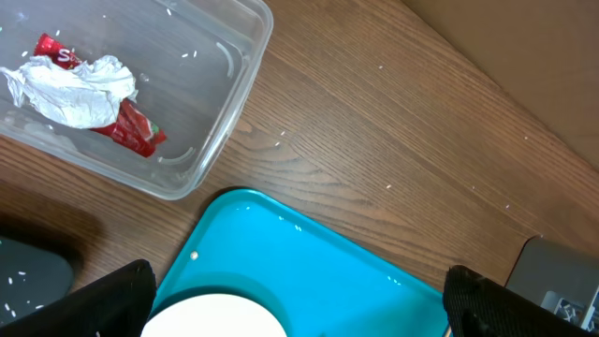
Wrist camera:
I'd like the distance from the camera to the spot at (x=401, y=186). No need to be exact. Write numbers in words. Four hundred twenty millimetres
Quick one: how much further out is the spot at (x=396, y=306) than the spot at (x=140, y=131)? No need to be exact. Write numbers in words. One hundred twenty-one millimetres
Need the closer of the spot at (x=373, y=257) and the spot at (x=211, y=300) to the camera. The spot at (x=211, y=300)
